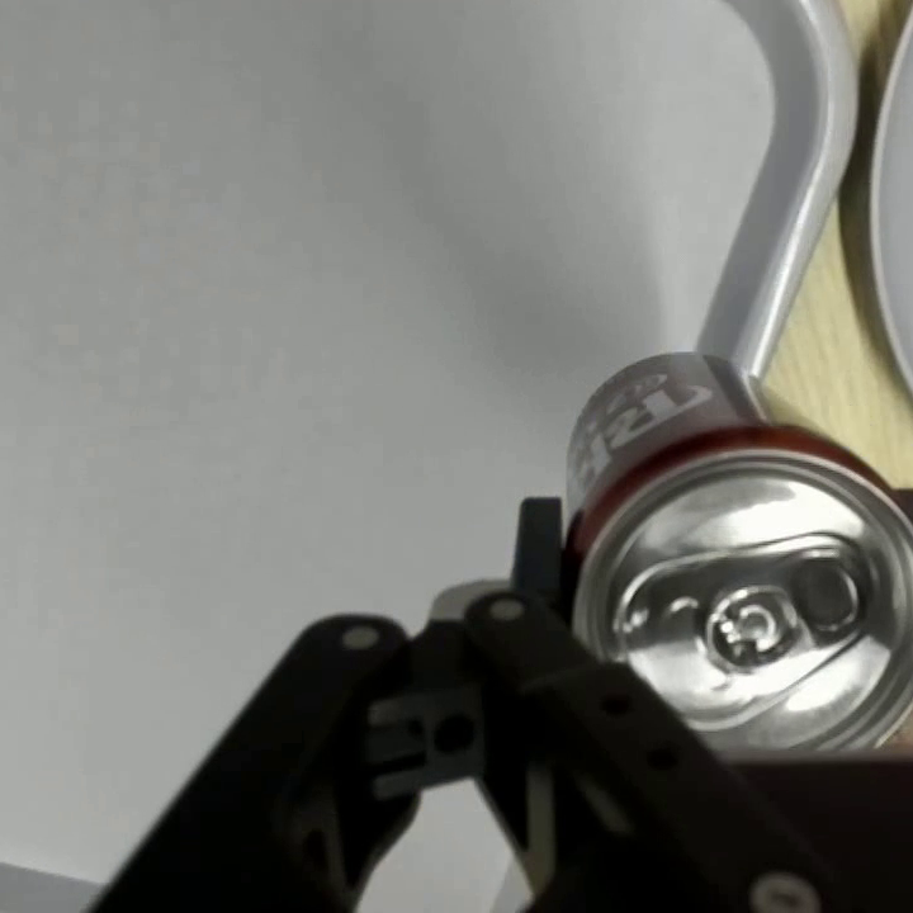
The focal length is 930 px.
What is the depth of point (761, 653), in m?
0.14
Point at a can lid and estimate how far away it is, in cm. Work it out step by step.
Pixel: (756, 578)
Endpoints: (637, 492), (911, 707)
Apparent size = √((911 − 637)² + (707 − 492)²) = 348 px
Physical size ≈ 5.3 cm
Depth = focal length × physical size / apparent size = 930 × 5.3 / 348 = 14.2 cm
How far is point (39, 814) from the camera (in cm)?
35.7
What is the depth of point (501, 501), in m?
0.32
